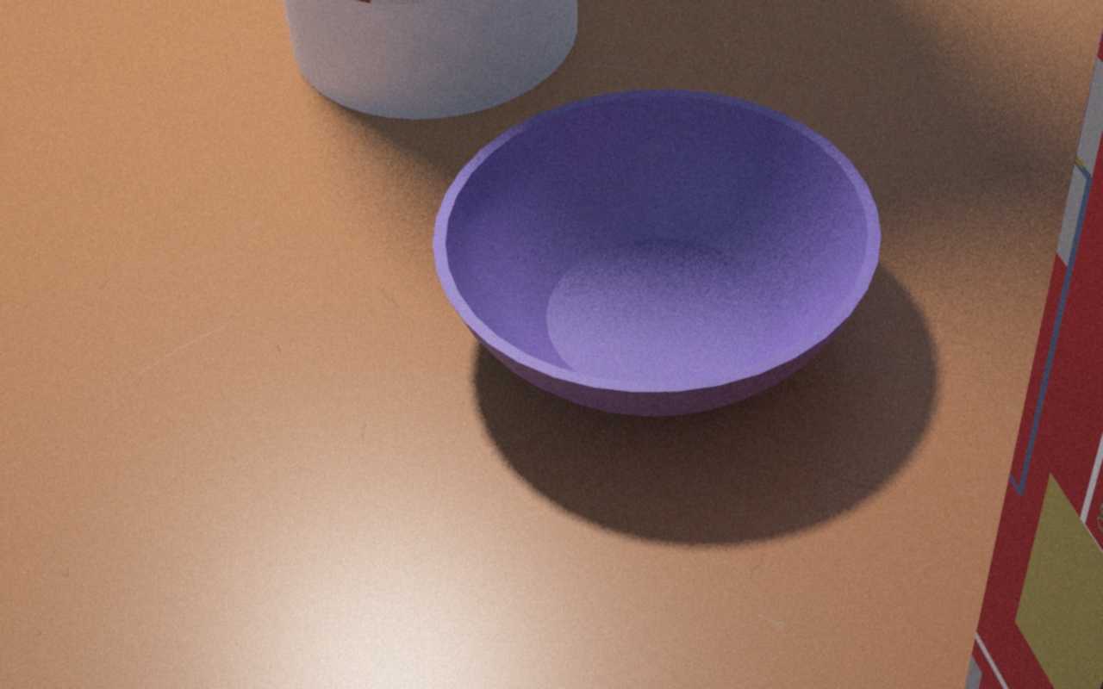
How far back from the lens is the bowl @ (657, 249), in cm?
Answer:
about 44.3 centimeters
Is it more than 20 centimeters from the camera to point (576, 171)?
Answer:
yep
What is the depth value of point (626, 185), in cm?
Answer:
about 44.7 centimeters
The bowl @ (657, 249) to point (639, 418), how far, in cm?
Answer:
about 5.5 centimeters
